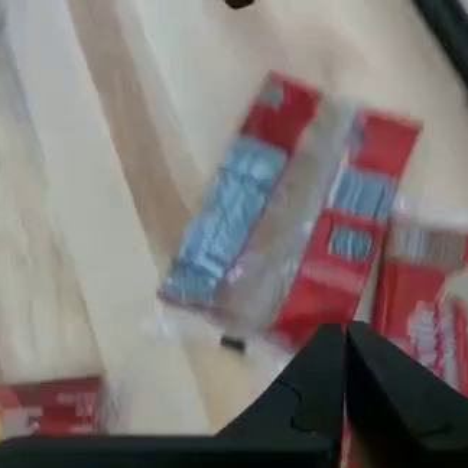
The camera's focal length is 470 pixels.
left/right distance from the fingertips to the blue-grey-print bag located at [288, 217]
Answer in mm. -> 16 left
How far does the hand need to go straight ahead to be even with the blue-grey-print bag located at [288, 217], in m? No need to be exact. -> 0.18
